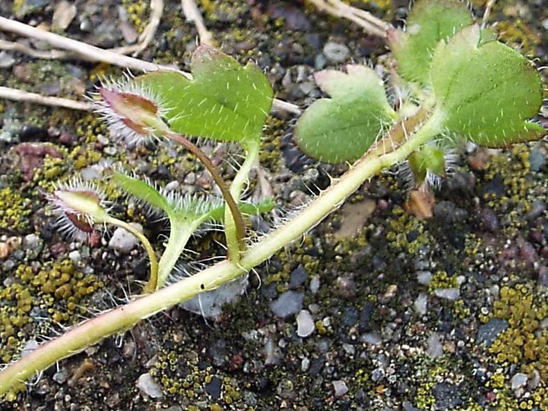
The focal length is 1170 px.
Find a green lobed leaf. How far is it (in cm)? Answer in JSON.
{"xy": [213, 97], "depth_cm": 9.1}
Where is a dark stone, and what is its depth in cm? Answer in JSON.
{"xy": [290, 17], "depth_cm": 10.8}
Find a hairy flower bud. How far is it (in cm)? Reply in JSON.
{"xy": [130, 111], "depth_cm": 8.8}
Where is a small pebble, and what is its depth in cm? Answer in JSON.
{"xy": [123, 239], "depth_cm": 9.8}
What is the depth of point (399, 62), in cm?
10.0
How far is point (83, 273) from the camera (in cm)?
9.8
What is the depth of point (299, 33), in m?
0.108
